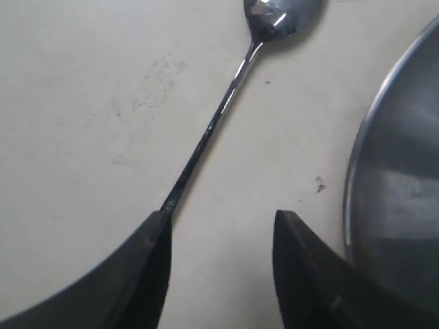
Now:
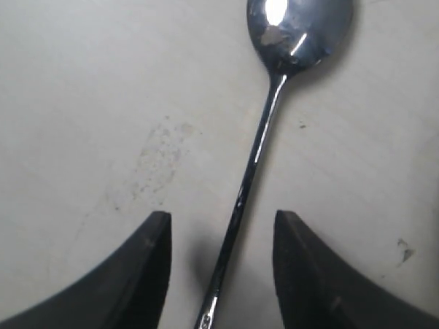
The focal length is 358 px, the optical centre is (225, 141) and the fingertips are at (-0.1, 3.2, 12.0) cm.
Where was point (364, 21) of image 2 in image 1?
[329, 14]
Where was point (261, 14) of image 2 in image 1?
out of view
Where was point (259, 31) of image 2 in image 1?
[251, 3]
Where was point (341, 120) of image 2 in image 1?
[296, 84]
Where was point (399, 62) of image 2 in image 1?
[346, 50]
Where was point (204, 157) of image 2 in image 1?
[191, 89]
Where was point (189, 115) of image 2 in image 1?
[185, 56]
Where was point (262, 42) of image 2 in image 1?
[251, 12]
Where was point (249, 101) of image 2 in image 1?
[232, 55]
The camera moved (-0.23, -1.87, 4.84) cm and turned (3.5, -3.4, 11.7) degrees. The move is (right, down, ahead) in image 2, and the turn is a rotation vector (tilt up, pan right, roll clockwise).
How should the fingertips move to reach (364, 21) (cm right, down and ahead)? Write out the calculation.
Match in image 1: (329, 14)
Lens distortion: small
Corrected for the turn = (329, 14) rotated by (-3.5, 3.4, -11.7) degrees = (324, 16)
Parallax in x = 324 - 364 = -40 px
Pixels from centre = 324 - 225 = 99 px
Depth = (focal length * move right - pixels from centre * move ahead) / parallax = (358 * (-0.23) - 99 * 4.84) / (-40) = (-82.34 - 479.16) / (-40) = -561.5 / (-40) = 14.0 cm
Right of the camera = (x - centre x) * depth / focal length = (364 - 225) * 14.0 / 358 = 5.4 cm
Down from the camera = (y - centre y) * depth / focal length = (21 - 141) * 14.0 / 358 = -4.7 cm
Offset = (right, down, depth) - fingertips = (5.4, -4.7, 14.0) - (-0.1, 3.2, 12.0) = (5.5, -7.9, 2.0) cm
Between the fingers? no
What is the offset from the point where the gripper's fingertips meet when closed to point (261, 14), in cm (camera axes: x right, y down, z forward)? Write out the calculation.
Match in image 1: out of view, so can't triangulate
Estimated depth: about 13.3 cm
Right of the camera = (x - centre x) * depth / focal length = (261 - 225) * 13.3 / 358 = 1.3 cm
Down from the camera = (y - centre y) * depth / focal length = (14 - 141) * 13.3 / 358 = -4.7 cm
Offset = (right, down, depth) - fingertips = (1.3, -4.7, 13.3) - (-0.1, 3.2, 12.0) = (1.4, -7.9, 1.3) cm
Between the fingers? no
